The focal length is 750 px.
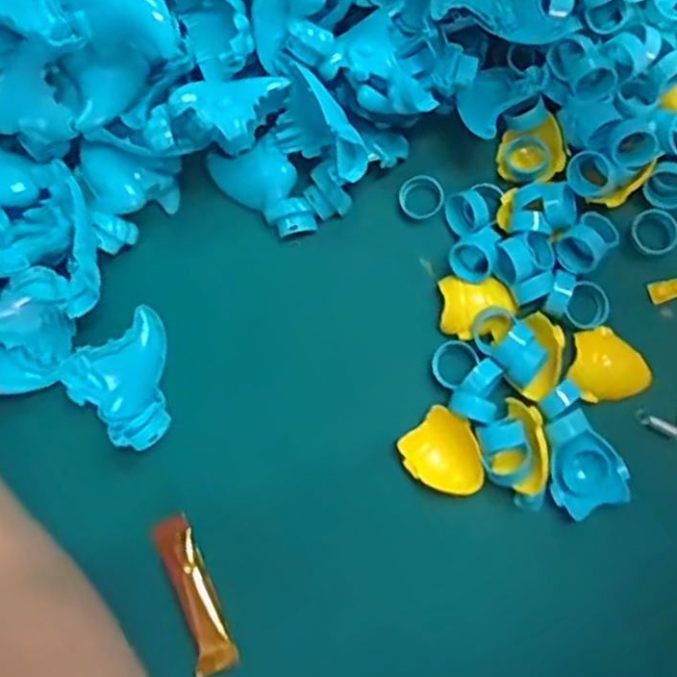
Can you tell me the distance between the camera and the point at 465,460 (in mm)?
396

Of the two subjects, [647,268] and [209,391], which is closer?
[647,268]

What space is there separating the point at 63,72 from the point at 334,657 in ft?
1.117

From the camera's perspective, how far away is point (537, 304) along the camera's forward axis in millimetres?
398

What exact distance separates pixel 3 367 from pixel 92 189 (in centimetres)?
10.6

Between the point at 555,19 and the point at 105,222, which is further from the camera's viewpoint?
the point at 105,222

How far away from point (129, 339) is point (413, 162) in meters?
0.190

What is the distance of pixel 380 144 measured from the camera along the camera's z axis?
41.4 cm

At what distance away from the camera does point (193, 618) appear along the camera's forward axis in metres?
0.419

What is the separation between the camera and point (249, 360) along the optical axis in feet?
1.523

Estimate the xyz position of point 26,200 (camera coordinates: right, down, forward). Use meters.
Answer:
(-0.168, -0.078, 0.420)

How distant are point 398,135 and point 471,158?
4.5 centimetres

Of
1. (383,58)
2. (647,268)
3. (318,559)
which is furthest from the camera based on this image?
(318,559)

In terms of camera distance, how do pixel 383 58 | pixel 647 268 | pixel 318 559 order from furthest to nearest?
1. pixel 318 559
2. pixel 647 268
3. pixel 383 58

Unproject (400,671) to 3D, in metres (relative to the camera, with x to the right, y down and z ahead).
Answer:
(0.037, 0.174, 0.441)

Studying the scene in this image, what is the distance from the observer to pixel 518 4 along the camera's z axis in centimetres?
38.1

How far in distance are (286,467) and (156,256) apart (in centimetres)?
14.4

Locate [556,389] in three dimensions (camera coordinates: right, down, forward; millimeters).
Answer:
(115, 25, 391)

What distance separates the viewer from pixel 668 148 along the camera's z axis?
38.6 centimetres

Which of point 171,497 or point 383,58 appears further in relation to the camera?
point 171,497

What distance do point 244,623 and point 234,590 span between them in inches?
0.66

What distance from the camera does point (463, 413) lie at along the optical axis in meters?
0.397

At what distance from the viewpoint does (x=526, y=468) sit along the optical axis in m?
0.388
